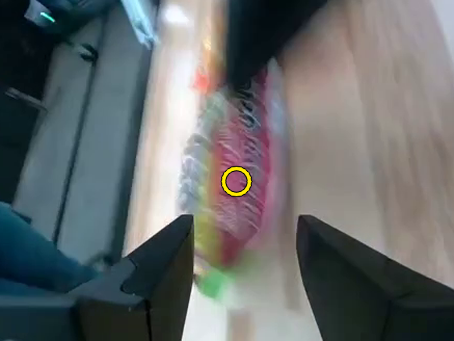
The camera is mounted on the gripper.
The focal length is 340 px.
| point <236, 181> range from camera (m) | 0.134 |
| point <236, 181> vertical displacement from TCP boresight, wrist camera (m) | up: 0.005 |
